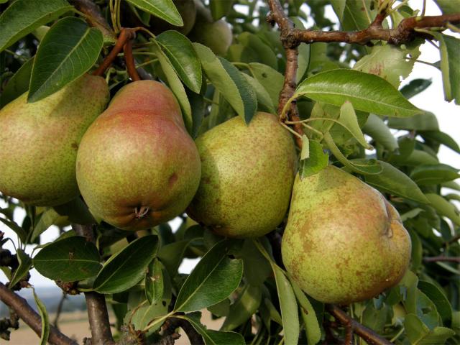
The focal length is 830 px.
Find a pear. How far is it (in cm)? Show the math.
Position in the image: (138, 159)
Opposite edges: (128, 228), (149, 80)
Apparent span = sqrt((149 - 128)**2 + (228 - 80)**2) = 149 px
Real span ~ 8.5 cm
Depth = focal length * real span / apparent span = 830 * 8.5 / 149 = 47.3 cm
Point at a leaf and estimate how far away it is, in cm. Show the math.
Position in the image: (357, 92)
Opposite edges: (300, 83), (420, 111)
Apparent span = sqrt((420 - 300)**2 + (111 - 83)**2) = 123 px
Real span ~ 7.6 cm
Depth = focal length * real span / apparent span = 830 * 7.6 / 123 = 51.3 cm
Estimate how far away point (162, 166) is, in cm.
46.0
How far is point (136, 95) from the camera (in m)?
0.505
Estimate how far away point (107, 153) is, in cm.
46.0
